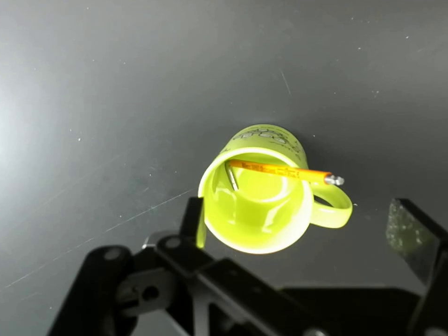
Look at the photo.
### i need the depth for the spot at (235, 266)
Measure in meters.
0.096 meters

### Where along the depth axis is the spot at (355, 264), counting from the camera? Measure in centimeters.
36.1 centimeters

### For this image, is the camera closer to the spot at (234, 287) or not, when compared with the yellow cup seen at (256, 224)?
yes

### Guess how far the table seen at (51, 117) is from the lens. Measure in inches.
14.7 inches

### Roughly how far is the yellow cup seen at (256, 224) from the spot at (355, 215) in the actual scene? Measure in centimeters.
11.2 centimeters

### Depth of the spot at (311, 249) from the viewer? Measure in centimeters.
36.4 centimeters

